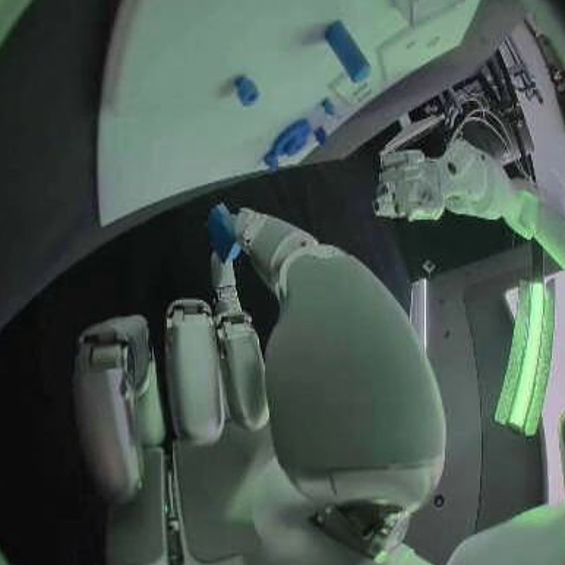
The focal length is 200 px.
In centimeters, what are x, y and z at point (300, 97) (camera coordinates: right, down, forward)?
(2.1, -16.0, 17.9)

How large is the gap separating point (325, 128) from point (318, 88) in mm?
157

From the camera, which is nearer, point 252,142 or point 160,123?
point 160,123

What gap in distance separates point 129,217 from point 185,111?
126 millimetres

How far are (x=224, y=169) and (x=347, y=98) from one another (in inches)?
7.42

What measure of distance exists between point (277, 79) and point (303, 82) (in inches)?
1.61

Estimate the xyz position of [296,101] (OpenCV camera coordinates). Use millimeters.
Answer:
(17, -159, 184)

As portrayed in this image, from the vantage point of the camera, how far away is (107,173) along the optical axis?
0.325 feet

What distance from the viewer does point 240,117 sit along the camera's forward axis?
0.505ft

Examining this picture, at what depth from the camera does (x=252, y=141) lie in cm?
21.7

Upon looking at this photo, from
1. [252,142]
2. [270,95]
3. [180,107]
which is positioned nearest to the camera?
[180,107]

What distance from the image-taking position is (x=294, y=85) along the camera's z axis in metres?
0.15

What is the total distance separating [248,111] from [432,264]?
3.26 meters

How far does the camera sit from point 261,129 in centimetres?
20.2

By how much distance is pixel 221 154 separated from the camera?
201mm

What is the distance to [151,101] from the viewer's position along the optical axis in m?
0.08

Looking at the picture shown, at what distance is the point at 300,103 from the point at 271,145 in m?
0.08

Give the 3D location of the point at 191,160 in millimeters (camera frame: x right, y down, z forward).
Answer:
(-89, -98, 169)

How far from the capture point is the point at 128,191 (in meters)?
0.13

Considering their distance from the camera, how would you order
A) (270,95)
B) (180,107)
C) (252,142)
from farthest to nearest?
(252,142) → (270,95) → (180,107)

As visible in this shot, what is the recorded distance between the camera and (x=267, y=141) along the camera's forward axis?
0.24 meters

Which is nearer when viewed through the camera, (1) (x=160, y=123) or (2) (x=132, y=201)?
(1) (x=160, y=123)

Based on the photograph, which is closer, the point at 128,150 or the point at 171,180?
the point at 128,150
